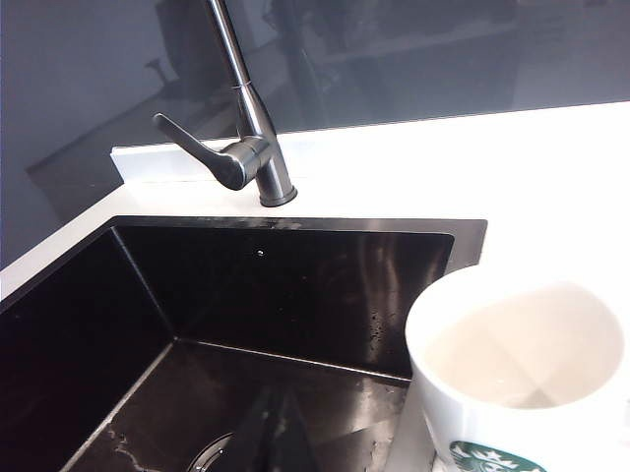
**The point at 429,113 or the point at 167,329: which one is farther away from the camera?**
point at 167,329

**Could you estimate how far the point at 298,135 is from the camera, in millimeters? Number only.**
569

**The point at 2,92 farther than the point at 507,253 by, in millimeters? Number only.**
380

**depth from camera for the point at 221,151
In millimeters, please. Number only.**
472

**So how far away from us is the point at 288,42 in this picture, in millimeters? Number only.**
512

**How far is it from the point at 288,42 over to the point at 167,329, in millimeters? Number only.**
440

